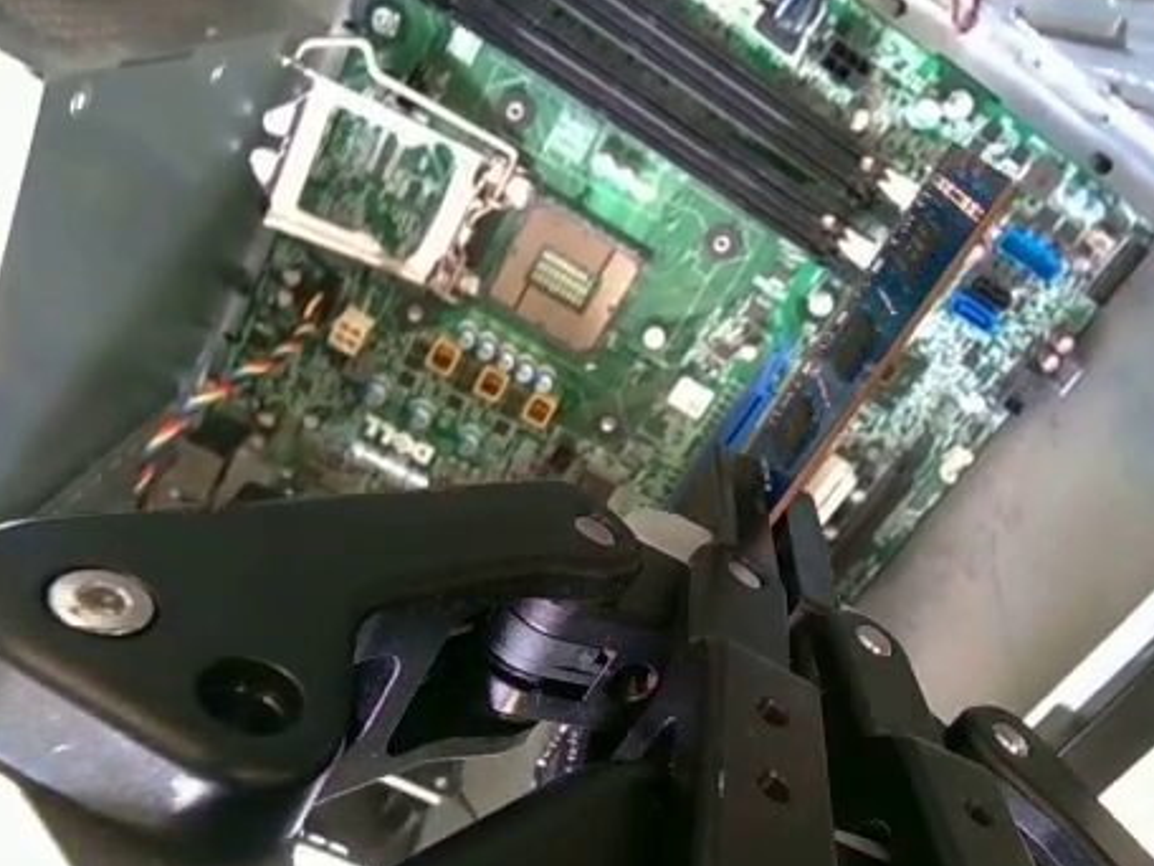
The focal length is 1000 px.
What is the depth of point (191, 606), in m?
0.074
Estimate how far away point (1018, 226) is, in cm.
32.2
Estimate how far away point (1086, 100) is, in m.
0.311
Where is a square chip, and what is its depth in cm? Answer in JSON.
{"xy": [565, 277], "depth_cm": 33.2}
